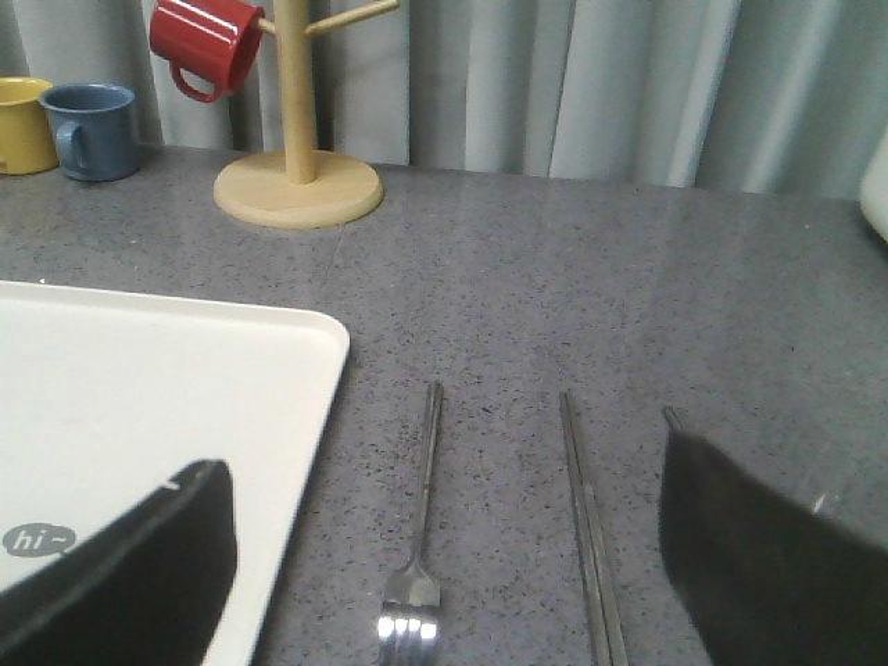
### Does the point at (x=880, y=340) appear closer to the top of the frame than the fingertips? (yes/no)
yes

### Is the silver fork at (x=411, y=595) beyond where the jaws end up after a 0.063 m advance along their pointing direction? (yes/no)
yes

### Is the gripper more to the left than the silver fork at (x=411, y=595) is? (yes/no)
no

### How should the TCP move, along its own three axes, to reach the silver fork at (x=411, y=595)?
left: 0.016 m, down: 0.148 m and forward: 0.140 m

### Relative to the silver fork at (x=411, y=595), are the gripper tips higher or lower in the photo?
higher

